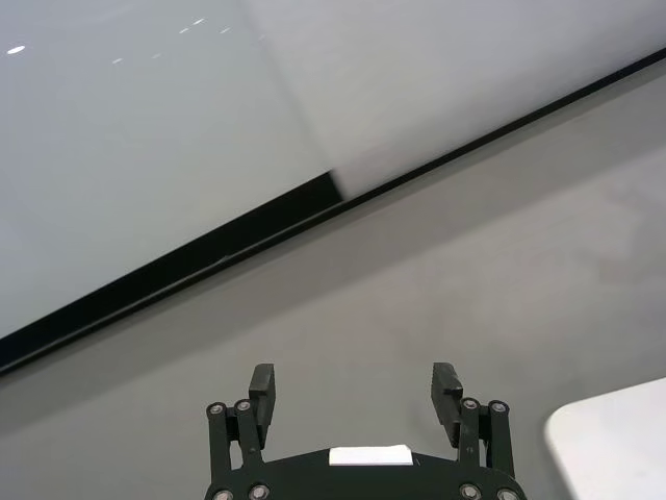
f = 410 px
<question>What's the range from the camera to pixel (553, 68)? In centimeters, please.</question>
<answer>approx. 54 centimeters</answer>
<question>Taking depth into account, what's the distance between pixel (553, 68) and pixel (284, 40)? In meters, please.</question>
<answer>approx. 0.37 meters</answer>
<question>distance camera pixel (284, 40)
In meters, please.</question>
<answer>approx. 0.42 meters</answer>
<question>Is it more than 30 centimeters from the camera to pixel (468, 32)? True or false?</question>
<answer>true</answer>
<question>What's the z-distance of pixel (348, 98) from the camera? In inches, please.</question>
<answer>approx. 18 inches</answer>
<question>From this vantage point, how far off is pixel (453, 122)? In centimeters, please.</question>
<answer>approx. 51 centimeters</answer>
